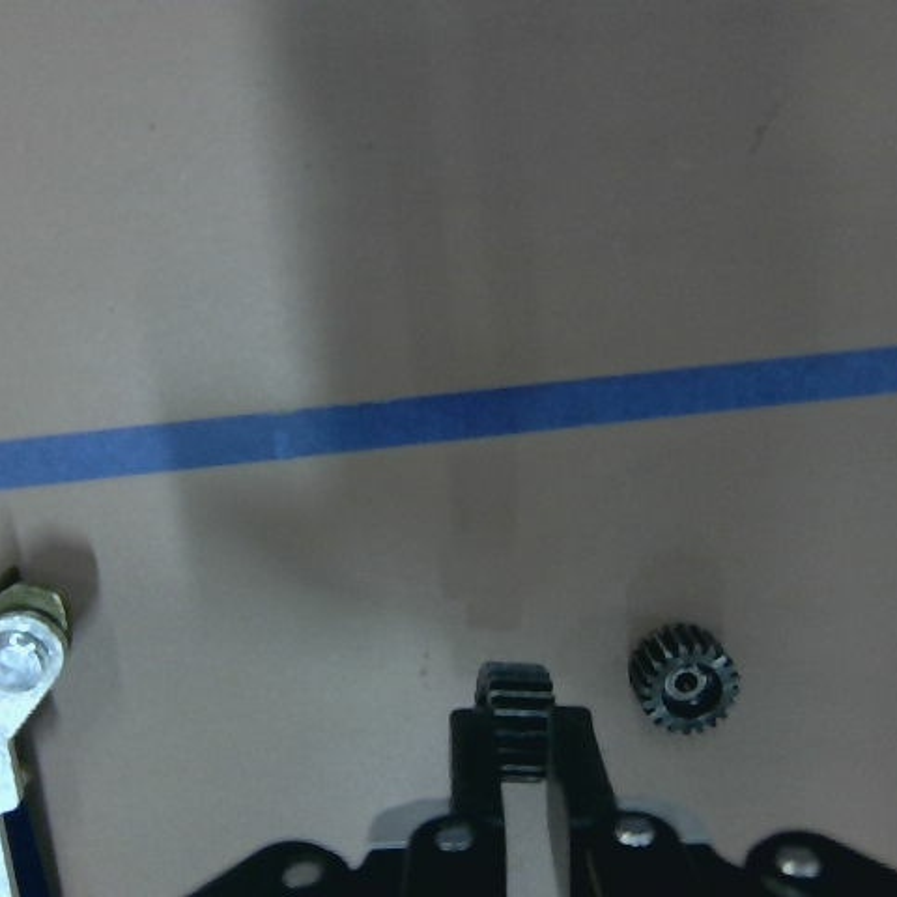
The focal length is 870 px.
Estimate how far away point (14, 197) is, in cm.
16.0
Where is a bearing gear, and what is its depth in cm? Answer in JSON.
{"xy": [684, 681], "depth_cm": 18.9}
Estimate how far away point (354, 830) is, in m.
0.198
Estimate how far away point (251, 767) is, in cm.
19.2
